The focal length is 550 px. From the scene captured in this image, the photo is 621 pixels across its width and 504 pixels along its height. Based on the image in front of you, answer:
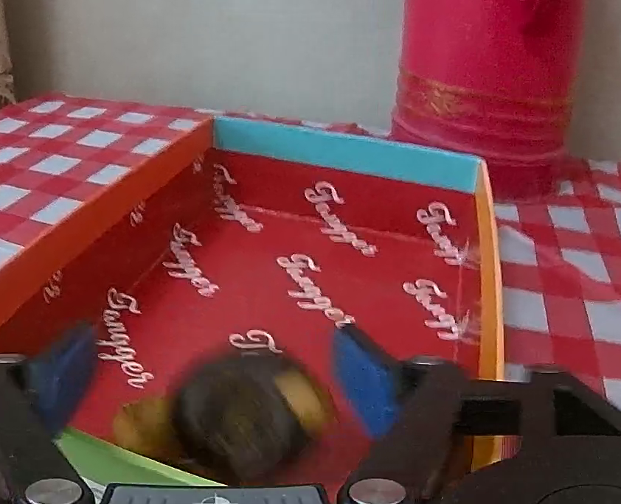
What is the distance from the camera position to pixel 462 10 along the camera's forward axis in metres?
0.34

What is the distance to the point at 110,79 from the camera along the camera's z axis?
0.58m

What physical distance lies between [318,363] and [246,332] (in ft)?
0.12

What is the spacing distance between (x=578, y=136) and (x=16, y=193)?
1.634 feet

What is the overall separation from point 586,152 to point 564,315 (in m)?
0.29

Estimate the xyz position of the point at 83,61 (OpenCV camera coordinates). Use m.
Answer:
(-0.261, -0.222, 0.577)

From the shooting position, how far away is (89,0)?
540 mm

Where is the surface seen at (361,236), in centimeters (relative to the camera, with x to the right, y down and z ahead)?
(3.0, -0.9, 32.4)

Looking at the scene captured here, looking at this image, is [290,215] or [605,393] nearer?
[605,393]

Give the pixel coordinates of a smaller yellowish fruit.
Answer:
(139,426)

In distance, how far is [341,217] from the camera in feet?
1.09

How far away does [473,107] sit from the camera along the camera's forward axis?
361 millimetres

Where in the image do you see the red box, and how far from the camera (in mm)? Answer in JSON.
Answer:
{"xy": [335, 275], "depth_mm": 291}

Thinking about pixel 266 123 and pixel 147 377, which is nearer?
pixel 147 377

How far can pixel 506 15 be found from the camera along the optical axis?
1.058ft

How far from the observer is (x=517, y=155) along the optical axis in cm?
37.0

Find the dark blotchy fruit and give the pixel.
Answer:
(243, 415)

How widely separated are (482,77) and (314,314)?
20.6 centimetres

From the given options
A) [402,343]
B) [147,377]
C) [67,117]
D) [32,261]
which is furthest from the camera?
[67,117]

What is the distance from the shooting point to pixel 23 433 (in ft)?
0.23
